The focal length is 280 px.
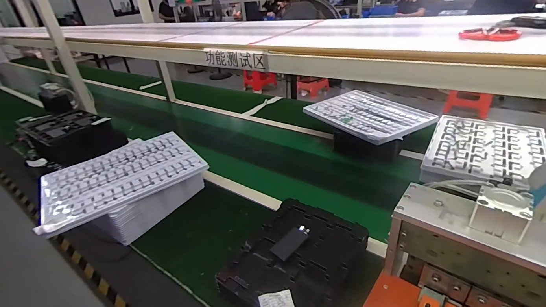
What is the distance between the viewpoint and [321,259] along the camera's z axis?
570mm

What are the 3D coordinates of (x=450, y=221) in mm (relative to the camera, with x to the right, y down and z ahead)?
(237, 91, 372)

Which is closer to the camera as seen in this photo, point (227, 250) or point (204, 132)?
point (227, 250)

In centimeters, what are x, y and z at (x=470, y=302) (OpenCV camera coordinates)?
(27.8, 21.0, 39.3)

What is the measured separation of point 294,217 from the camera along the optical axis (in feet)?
2.214

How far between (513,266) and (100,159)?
3.243 ft

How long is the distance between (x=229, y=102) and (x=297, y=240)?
1393mm

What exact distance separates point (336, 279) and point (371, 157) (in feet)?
1.883

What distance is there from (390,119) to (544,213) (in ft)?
1.828

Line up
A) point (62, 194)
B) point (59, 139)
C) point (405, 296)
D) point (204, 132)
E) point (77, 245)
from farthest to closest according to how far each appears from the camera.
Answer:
point (204, 132) > point (59, 139) > point (62, 194) > point (77, 245) > point (405, 296)

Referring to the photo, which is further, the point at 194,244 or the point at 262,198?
the point at 262,198

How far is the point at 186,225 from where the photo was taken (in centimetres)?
77.1

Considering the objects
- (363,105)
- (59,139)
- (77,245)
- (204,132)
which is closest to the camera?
(77,245)

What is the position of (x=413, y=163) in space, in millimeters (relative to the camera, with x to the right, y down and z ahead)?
(482, 34, 956)

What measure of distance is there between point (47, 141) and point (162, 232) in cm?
53.8

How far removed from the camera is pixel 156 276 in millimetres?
666

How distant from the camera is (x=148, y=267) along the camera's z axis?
0.659 meters

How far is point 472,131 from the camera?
92.0cm

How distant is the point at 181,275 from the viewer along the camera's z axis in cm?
63.3

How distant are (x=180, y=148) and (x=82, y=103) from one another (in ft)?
2.694

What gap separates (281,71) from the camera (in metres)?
0.619

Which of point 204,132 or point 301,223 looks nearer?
point 301,223

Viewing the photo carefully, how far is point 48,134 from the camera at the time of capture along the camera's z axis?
1.017 m
